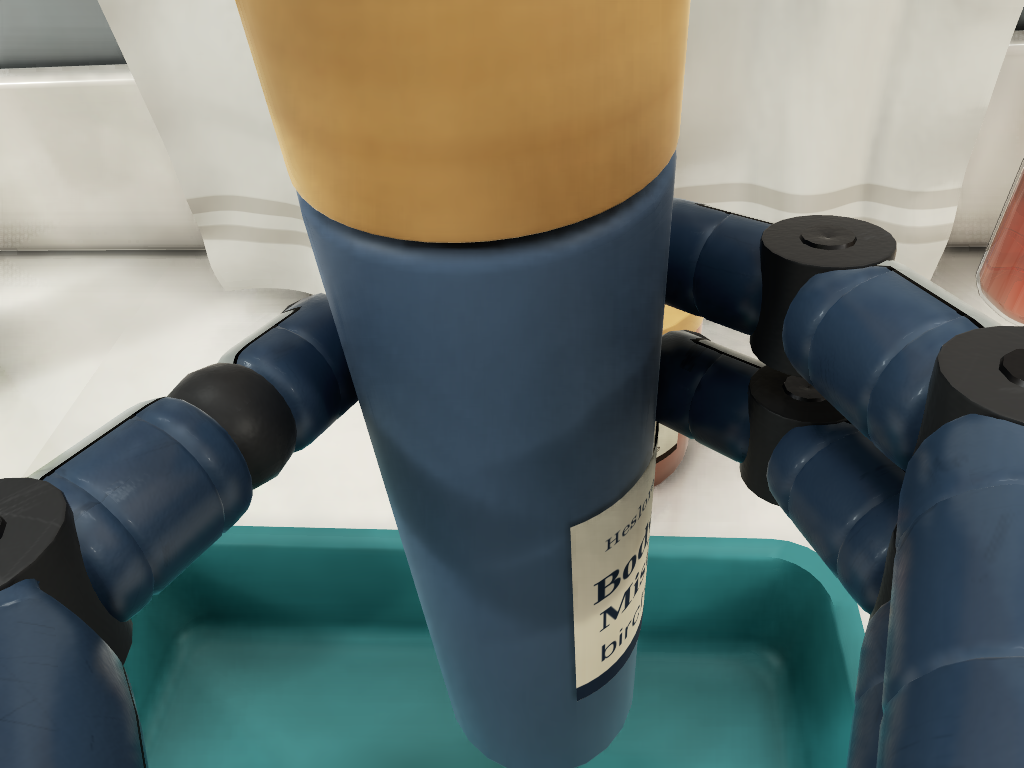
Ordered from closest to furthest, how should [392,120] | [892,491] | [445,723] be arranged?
[392,120]
[892,491]
[445,723]

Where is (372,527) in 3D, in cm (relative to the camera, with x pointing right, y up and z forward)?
(-5.9, -6.1, 33.1)

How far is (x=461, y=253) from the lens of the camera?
0.08 meters

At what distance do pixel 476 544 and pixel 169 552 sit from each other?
1.72 inches

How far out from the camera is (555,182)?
0.246ft

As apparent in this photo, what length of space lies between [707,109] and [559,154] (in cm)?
27.6

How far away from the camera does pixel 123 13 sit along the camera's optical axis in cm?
31.5

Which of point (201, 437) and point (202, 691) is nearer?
point (201, 437)

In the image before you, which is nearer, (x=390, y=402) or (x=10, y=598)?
(x=10, y=598)

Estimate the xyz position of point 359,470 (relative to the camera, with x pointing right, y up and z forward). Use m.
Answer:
(-0.069, -0.039, 0.354)

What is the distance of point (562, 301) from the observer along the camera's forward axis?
0.09 metres

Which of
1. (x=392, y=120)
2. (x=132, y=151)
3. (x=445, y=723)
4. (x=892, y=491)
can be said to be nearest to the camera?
(x=392, y=120)

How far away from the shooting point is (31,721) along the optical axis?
0.06m

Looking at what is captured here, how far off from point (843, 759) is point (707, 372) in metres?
0.16

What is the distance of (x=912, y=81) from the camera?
303 mm

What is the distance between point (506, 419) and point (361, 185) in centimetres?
3.4

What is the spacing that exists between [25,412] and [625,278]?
407mm

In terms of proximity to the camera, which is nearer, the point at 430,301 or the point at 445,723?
the point at 430,301

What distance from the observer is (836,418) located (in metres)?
0.10

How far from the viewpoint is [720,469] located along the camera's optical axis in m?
0.34

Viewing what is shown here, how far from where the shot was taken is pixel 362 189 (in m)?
0.08

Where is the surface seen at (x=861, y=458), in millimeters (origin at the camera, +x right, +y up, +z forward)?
(44, -9, 98)

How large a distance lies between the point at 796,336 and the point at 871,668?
3.8 cm
